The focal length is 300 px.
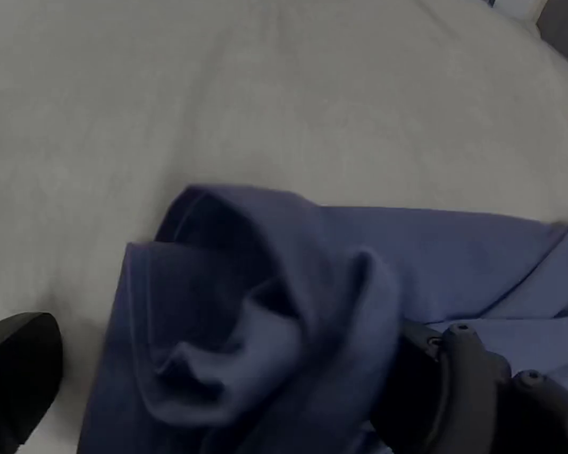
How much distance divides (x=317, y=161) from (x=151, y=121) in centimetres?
8.3

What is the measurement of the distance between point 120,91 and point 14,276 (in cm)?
10.8

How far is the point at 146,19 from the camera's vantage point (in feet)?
0.545

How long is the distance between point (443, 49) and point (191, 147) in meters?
0.304

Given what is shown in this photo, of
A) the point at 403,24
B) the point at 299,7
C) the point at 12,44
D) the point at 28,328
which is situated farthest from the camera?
the point at 403,24

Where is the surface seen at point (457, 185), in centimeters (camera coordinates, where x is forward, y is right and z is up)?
(17.1, 10.8, 2.0)

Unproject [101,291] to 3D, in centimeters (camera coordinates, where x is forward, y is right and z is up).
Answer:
(9.4, -6.3, -2.6)

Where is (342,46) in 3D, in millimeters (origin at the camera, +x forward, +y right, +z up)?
(205, 52, 134)

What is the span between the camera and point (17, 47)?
12.5 centimetres

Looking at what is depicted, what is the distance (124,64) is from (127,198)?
0.094 metres

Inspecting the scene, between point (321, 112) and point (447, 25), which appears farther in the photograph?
point (447, 25)

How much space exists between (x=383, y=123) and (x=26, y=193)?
0.194 meters

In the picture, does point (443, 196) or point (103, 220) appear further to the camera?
point (443, 196)

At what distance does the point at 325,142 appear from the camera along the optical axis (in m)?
0.152

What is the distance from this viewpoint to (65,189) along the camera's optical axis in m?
0.102

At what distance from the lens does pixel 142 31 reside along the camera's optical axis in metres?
0.159

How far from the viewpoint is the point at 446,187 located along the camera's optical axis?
16.7 centimetres

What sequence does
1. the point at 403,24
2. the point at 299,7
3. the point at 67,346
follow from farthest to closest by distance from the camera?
1. the point at 403,24
2. the point at 299,7
3. the point at 67,346

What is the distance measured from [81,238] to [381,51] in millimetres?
252

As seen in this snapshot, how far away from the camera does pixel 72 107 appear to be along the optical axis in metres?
0.119

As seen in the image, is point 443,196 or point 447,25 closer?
point 443,196

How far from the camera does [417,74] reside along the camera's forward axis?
0.219 meters

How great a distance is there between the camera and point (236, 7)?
0.652 ft
